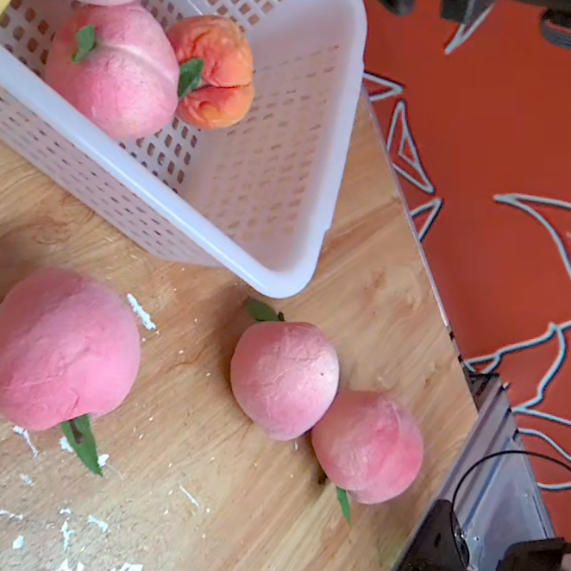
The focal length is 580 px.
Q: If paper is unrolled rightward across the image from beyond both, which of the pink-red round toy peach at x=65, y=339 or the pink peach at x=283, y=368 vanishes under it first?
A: The pink-red round toy peach
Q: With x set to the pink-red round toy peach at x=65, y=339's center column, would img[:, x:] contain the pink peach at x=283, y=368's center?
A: Yes
